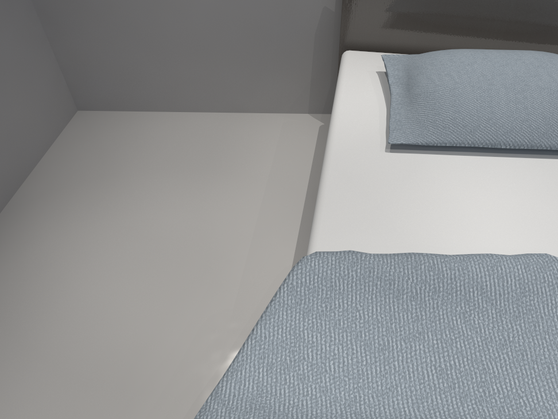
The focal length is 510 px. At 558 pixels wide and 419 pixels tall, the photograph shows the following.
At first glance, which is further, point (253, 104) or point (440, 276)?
point (253, 104)

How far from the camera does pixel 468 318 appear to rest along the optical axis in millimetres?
1158

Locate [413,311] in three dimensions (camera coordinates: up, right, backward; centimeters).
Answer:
(-23, 31, -116)

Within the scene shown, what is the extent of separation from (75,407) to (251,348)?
2.35ft

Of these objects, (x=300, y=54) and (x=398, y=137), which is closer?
(x=398, y=137)

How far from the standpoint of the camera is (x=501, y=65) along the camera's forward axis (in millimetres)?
1569

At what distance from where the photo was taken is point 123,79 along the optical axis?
2.28m

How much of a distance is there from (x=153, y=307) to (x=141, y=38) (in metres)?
1.12

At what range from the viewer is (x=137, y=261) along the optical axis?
6.09ft

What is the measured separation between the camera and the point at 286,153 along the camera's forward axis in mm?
2196

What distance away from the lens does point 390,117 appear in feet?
5.24

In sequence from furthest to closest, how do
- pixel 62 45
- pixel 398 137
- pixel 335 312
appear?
1. pixel 62 45
2. pixel 398 137
3. pixel 335 312

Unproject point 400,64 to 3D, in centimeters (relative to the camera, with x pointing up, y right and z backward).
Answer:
(49, 41, -172)

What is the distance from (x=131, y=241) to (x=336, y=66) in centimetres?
111

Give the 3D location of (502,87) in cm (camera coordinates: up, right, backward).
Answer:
(37, 67, -153)

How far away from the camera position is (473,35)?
1848 millimetres

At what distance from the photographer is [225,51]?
2.14 meters

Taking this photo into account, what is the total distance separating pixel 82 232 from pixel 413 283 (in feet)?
4.32

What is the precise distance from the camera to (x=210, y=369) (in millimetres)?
1580

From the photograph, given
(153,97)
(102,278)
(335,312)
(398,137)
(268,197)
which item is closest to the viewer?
(335,312)

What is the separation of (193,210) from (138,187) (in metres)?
0.27

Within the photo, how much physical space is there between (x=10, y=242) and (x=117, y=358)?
0.69 metres

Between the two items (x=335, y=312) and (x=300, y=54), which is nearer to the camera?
(x=335, y=312)
